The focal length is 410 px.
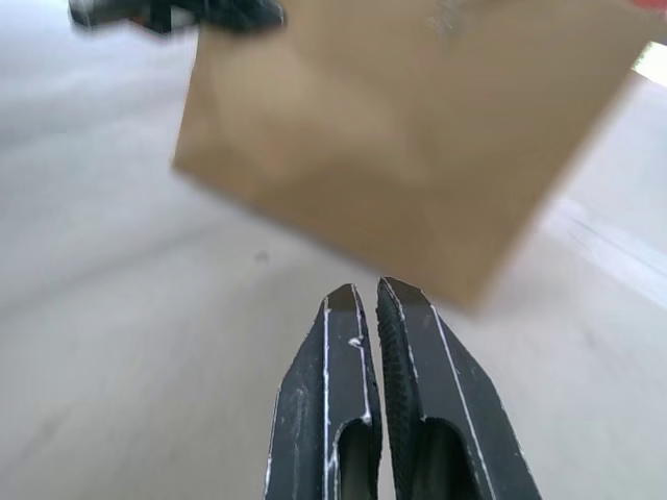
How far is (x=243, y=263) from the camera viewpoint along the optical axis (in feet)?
0.760

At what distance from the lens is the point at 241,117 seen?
9.37 inches

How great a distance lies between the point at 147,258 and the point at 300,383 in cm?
18.5

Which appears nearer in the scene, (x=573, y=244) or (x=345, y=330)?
(x=345, y=330)

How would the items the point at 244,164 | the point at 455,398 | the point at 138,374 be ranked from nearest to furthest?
the point at 455,398, the point at 138,374, the point at 244,164

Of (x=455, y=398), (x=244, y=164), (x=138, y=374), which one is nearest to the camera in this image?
(x=455, y=398)

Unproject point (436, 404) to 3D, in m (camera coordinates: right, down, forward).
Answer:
(0.016, 0.023, 0.060)

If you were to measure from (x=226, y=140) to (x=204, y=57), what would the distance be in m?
0.047

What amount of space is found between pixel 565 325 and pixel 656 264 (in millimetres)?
108

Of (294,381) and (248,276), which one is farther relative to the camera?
(248,276)

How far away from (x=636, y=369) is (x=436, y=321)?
0.205m

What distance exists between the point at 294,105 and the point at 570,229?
0.210 meters

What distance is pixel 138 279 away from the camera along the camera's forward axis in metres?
0.214

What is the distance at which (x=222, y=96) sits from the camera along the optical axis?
23.7 cm

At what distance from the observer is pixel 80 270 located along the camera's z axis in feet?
0.696

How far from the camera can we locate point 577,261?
0.266m

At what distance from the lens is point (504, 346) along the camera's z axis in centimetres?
21.3

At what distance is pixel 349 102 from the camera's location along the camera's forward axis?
0.682 feet

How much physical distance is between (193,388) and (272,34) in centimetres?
17.7

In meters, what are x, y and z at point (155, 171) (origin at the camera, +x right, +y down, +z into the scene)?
(-0.116, -0.053, 0.275)

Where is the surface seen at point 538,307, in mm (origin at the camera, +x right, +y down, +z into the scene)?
(120, 33, 234)

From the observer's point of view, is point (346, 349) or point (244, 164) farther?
point (244, 164)

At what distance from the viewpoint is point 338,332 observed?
7.2 centimetres
